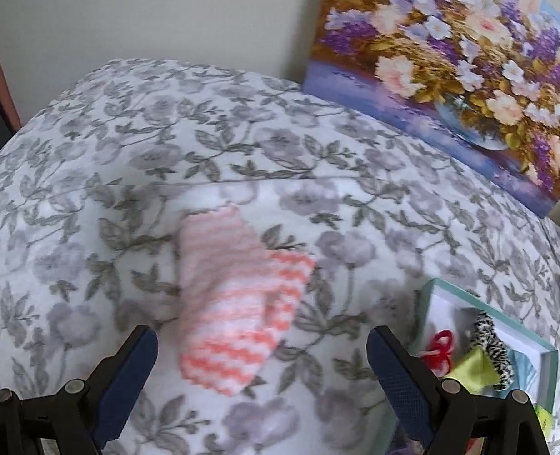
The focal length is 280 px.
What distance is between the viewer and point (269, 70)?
1.683 feet

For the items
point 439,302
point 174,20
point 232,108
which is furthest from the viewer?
point 174,20

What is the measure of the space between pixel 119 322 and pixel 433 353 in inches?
11.77

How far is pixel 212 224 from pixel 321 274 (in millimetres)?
121

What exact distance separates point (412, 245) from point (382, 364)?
9.86 inches

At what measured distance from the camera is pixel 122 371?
72 millimetres

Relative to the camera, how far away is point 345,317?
255mm

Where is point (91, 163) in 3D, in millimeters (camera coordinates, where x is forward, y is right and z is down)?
(320, -261, -97)

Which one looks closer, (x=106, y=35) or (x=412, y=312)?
(x=412, y=312)

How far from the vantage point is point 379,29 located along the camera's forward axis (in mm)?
344

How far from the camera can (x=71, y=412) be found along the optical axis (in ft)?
0.156

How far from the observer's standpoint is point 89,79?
0.458 meters

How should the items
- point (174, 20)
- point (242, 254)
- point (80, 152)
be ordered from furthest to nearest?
point (174, 20) > point (80, 152) > point (242, 254)

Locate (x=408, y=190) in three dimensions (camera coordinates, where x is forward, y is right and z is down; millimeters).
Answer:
(346, 174, -53)

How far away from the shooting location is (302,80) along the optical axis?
0.516 m

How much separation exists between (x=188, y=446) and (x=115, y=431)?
0.164 meters

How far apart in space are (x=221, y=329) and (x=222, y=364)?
0.090 feet

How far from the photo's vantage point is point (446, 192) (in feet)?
1.249

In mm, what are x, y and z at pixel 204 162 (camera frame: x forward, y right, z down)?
(340, -94, -85)

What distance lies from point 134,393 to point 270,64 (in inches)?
22.95

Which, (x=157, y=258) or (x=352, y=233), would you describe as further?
(x=352, y=233)

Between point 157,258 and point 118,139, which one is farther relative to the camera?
point 118,139

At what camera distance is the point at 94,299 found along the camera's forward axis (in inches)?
8.83
